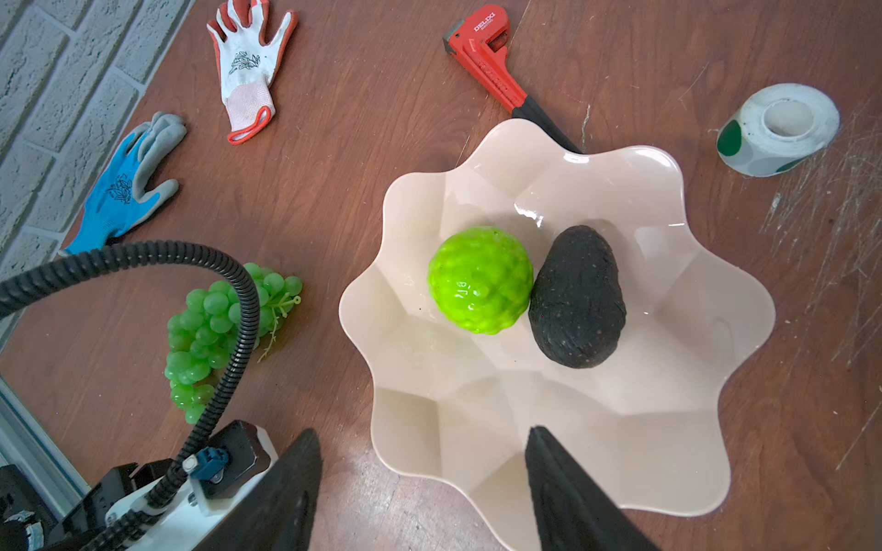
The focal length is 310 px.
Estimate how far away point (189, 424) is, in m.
0.312
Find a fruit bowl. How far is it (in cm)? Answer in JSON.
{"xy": [463, 389], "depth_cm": 24.6}
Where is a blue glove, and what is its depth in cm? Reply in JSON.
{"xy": [121, 205], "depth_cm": 41.6}
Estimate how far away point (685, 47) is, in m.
0.272
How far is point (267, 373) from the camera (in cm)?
31.6
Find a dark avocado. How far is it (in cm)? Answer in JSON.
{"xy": [577, 305], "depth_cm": 19.4}
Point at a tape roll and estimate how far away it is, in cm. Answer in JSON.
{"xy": [782, 127], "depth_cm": 21.7}
